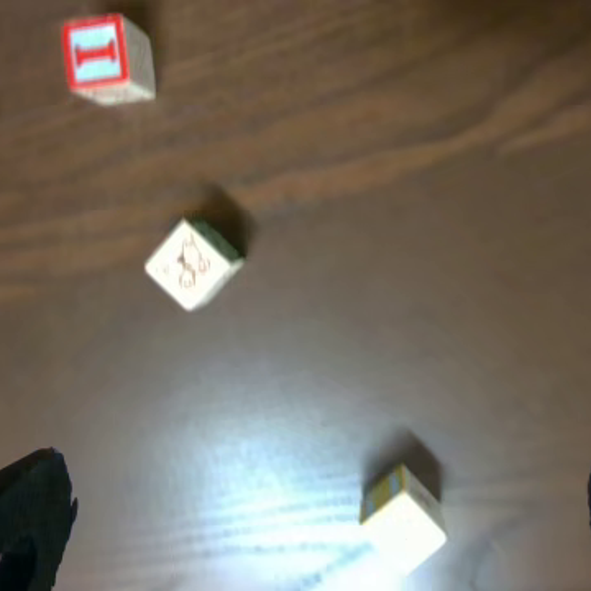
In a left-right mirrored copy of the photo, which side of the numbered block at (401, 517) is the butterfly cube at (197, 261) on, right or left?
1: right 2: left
1: right
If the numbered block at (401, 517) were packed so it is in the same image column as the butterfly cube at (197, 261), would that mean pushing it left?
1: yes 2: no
1: yes
